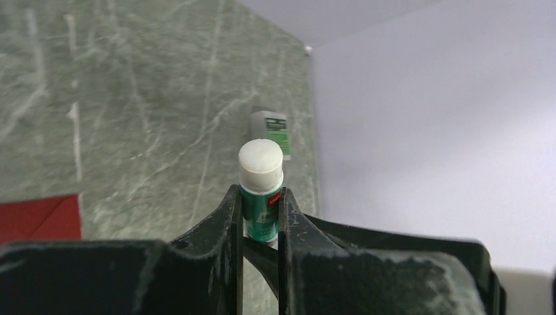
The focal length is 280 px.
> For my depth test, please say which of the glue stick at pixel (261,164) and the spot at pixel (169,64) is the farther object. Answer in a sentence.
Of the glue stick at pixel (261,164) and the spot at pixel (169,64), the one farther from the camera is the spot at pixel (169,64).
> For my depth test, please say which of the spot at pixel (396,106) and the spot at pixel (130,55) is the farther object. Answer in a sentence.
Of the spot at pixel (396,106) and the spot at pixel (130,55), the one farther from the camera is the spot at pixel (396,106).
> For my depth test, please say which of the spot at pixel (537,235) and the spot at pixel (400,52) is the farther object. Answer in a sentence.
Of the spot at pixel (537,235) and the spot at pixel (400,52), the one farther from the camera is the spot at pixel (400,52).
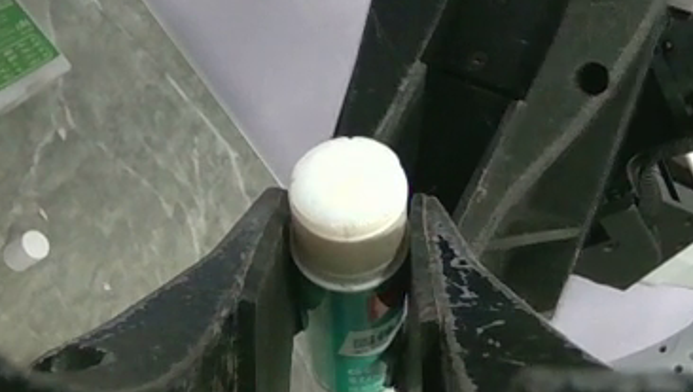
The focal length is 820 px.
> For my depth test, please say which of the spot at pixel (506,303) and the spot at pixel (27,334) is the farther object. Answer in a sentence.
Of the spot at pixel (506,303) and the spot at pixel (27,334), the one farther from the camera is the spot at pixel (27,334).
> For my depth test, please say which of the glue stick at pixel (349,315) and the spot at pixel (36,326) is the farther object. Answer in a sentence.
Of the glue stick at pixel (349,315) and the spot at pixel (36,326), the one farther from the camera is the spot at pixel (36,326).
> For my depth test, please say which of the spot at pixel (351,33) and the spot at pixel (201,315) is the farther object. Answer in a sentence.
Of the spot at pixel (351,33) and the spot at pixel (201,315), the one farther from the camera is the spot at pixel (351,33).
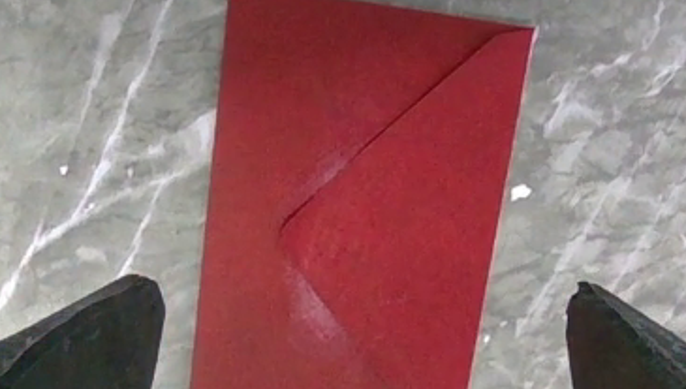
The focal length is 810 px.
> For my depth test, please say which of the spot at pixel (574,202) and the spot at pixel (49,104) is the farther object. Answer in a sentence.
Of the spot at pixel (574,202) and the spot at pixel (49,104), the one farther from the camera is the spot at pixel (574,202).
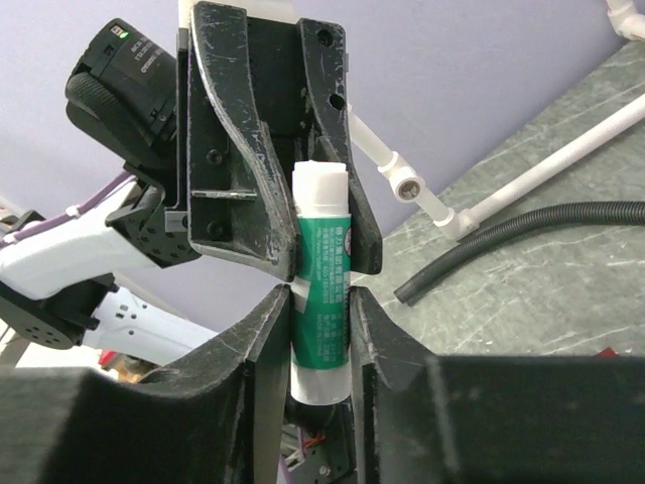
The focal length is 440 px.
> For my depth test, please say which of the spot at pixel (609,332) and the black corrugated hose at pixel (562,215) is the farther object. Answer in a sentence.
Of the spot at pixel (609,332) and the black corrugated hose at pixel (562,215), the one farther from the camera is the black corrugated hose at pixel (562,215).
